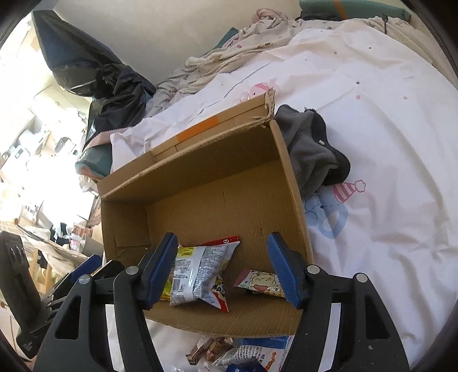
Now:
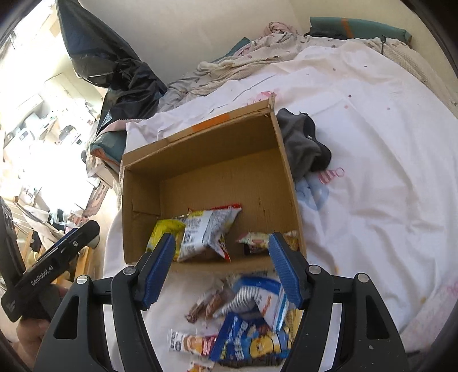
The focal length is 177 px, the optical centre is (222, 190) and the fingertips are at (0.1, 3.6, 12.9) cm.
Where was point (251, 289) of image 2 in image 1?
[252, 349]
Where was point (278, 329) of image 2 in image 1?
out of view
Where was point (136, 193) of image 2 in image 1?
[119, 226]
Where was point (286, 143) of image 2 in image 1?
[293, 153]
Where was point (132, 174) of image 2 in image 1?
[111, 204]
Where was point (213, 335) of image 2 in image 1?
out of view
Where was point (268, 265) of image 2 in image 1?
[270, 327]
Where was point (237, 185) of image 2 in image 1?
[233, 211]
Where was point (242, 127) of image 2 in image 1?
[235, 140]
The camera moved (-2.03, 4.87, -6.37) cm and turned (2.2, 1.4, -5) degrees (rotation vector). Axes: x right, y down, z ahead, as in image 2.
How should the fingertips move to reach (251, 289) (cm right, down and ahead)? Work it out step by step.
Match in image 1: (252, 349)
Lens distortion: too large to triangulate
Depth by eye ≈ 17.8 cm
Right of the camera ≈ 3.3 cm
Down from the camera ≈ 11.4 cm
From the fingertips = (right, down, depth) − fingertips = (3.3, 11.4, 17.8) − (0.1, 3.6, 12.9) = (3.2, 7.8, 4.9) cm
Between the fingers? no
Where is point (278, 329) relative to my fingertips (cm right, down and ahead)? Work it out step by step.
Match in image 1: out of view, so can't triangulate
Depth by eye ≈ 14.9 cm
Right of the camera ≈ 6.5 cm
Down from the camera ≈ 16.1 cm
From the fingertips = (right, down, depth) − fingertips = (6.5, 16.1, 14.9) − (0.1, 3.6, 12.9) = (6.4, 12.5, 2.0) cm
Between the fingers? no
